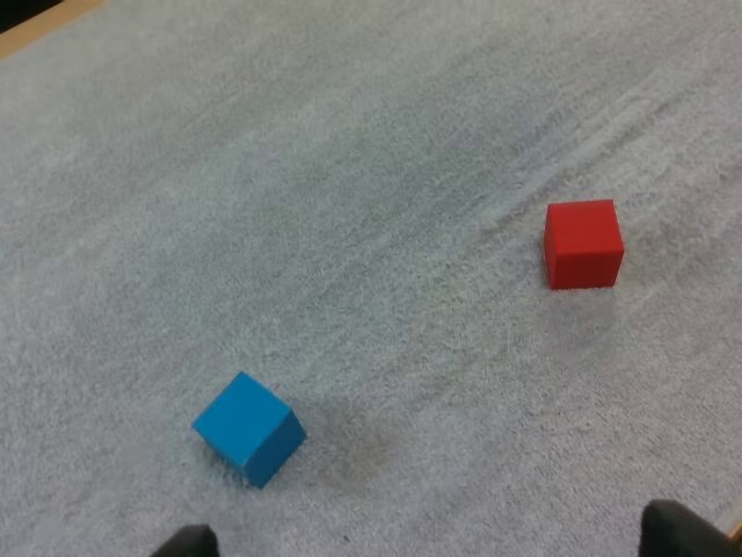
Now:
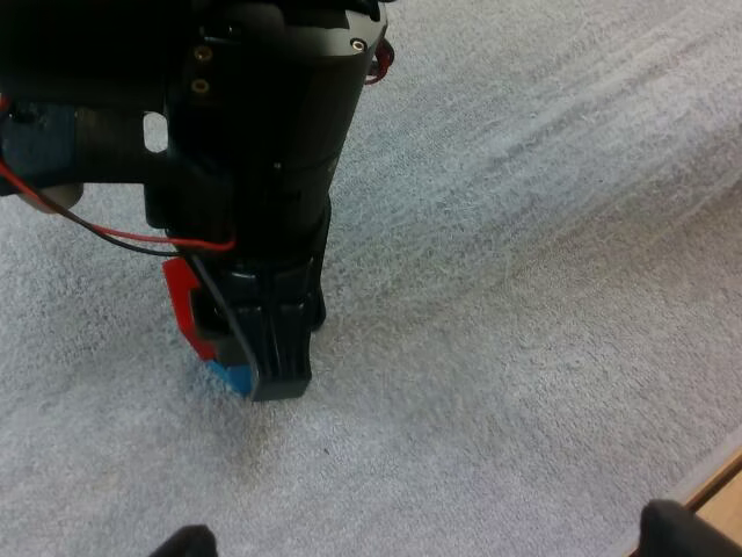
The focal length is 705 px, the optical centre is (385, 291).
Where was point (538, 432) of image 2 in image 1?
[556, 499]
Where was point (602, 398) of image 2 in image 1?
[616, 459]
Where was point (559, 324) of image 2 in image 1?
[565, 387]
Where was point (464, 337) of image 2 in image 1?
[473, 409]
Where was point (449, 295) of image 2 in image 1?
[454, 368]
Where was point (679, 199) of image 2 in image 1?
[670, 253]
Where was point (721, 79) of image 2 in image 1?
[697, 134]
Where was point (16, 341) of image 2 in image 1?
[36, 453]
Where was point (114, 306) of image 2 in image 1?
[128, 410]
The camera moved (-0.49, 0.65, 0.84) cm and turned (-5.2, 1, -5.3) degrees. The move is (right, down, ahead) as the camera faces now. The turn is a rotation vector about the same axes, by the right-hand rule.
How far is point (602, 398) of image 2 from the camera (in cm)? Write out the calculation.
Match in image 1: (616, 459)
Lens distortion: small
Corrected for the turn = (616, 459) rotated by (5.2, -1, 5.3) degrees = (585, 411)
Shift in x = 585 - 602 = -17 px
Pixels from centre = 585 - 385 = 200 px
Depth = (focal length * move right - pixels from centre * move ahead) / shift = (705 * (-0.49) - 200 * 0.84) / (-17) = (-345.45 - 168) / (-17) = -513.45 / (-17) = 30.2 cm
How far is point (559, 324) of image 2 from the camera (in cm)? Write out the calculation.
Match in image 1: (565, 387)
Lens distortion: small
Corrected for the turn = (565, 387) rotated by (5.2, -1, 5.3) degrees = (544, 338)
Shift in x = 544 - 559 = -15 px
Pixels from centre = 544 - 385 = 159 px
Depth = (focal length * move right - pixels from centre * move ahead) / shift = (705 * (-0.49) - 159 * 0.84) / (-15) = (-345.45 - 133.56) / (-15) = -479.01 / (-15) = 31.9 cm
